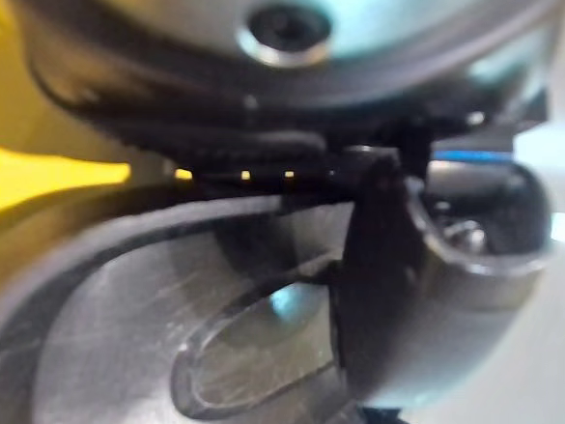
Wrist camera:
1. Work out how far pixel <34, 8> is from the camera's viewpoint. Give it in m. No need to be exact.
0.04 m.
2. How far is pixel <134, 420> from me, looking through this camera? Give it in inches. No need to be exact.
3 in.
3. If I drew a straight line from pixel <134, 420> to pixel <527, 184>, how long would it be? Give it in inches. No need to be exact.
5 in.
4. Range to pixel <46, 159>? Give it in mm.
70 mm.
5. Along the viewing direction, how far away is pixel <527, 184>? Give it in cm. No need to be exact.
5 cm.
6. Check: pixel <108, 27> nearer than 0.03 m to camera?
No.
